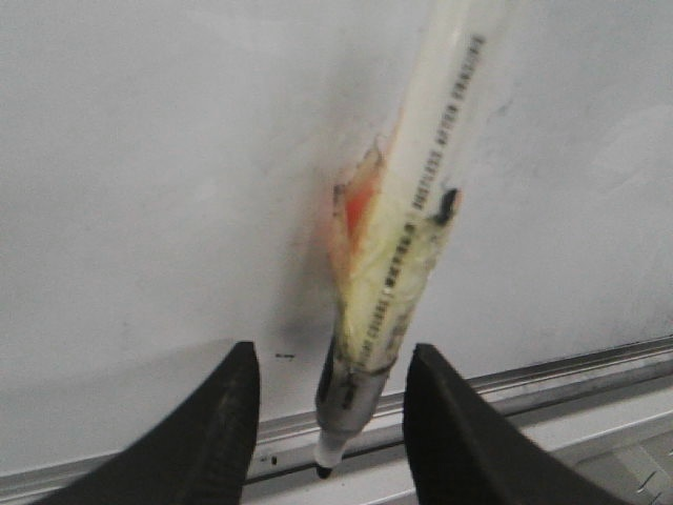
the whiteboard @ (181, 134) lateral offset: 0.03m left
